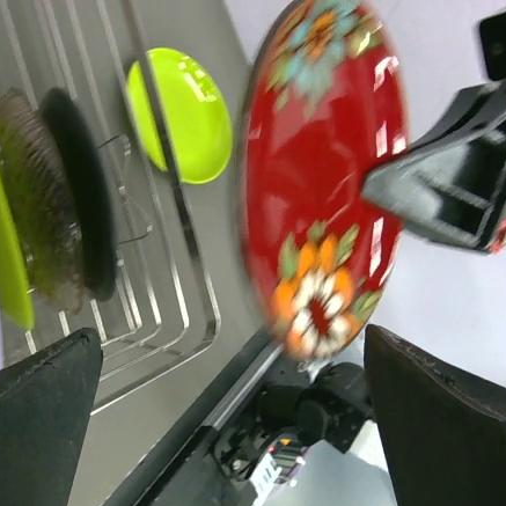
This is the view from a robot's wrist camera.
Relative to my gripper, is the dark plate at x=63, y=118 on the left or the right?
left
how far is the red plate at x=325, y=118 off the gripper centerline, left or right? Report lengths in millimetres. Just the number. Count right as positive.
43
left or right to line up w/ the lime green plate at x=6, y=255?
left
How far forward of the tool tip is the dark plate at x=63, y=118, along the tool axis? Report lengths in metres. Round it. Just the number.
0.16
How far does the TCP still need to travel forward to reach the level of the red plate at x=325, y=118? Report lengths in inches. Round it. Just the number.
4
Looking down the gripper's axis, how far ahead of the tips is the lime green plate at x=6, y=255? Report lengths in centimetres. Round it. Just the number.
7
